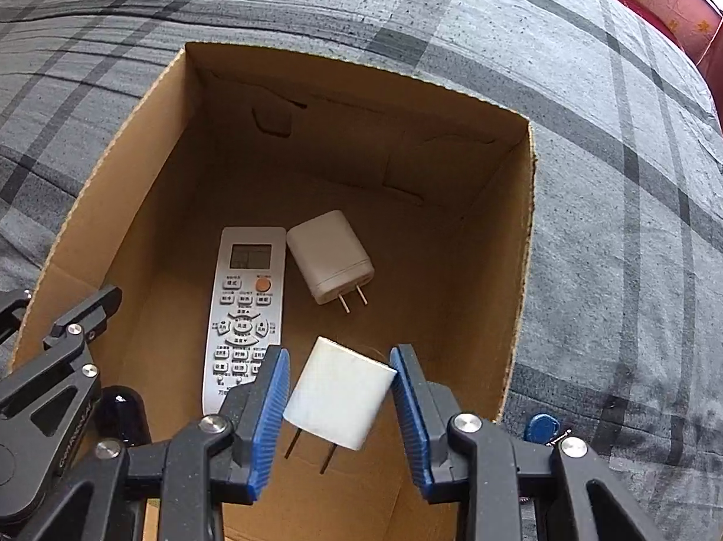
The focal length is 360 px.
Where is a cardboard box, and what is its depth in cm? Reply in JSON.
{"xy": [240, 135], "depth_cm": 25.7}
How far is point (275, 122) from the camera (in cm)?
23.7
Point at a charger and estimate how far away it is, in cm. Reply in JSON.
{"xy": [329, 253], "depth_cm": 23.0}
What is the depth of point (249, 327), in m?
0.215
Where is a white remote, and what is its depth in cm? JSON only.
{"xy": [250, 266], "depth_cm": 23.7}
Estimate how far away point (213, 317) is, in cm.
21.9
